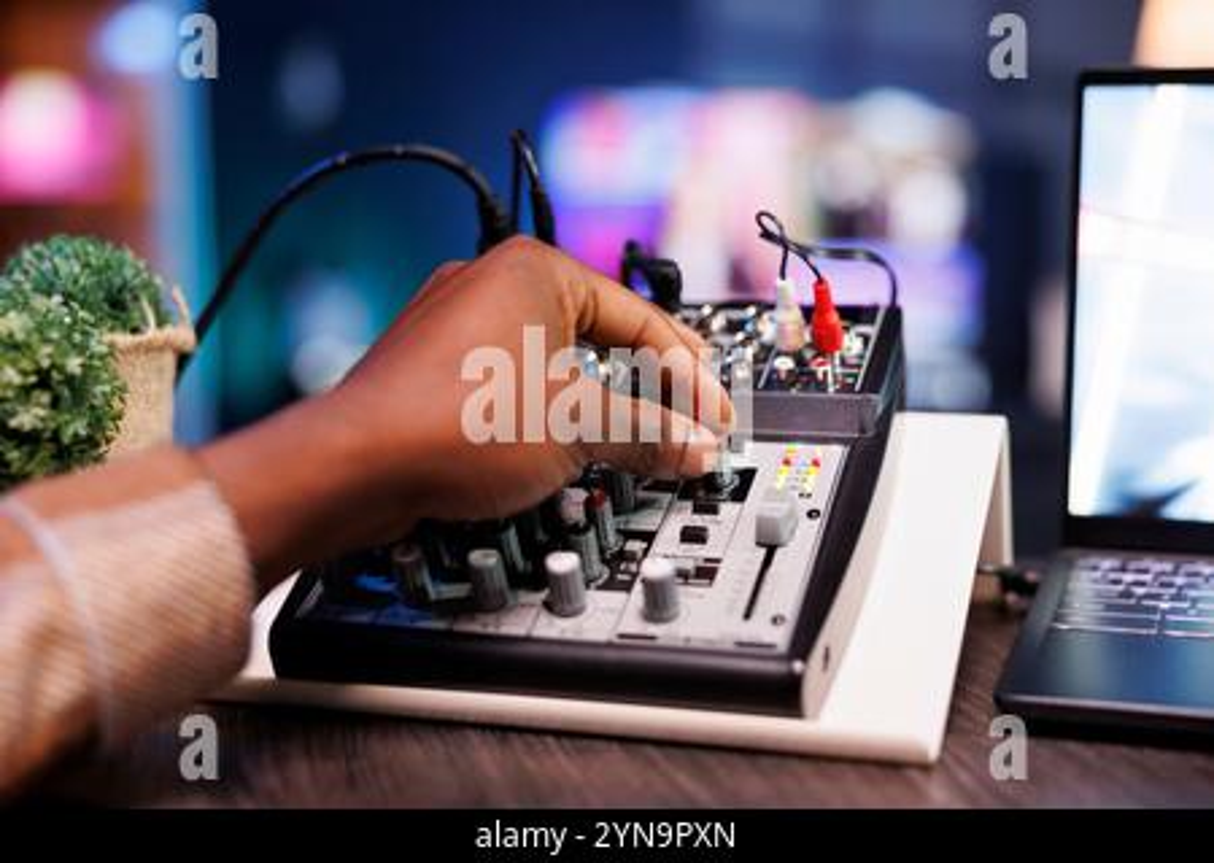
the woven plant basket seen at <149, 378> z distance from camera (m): 0.969
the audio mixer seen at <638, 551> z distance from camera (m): 0.828
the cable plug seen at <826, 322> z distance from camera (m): 0.920
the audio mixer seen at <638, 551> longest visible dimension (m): 0.244
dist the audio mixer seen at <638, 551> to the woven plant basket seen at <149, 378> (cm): 25.9
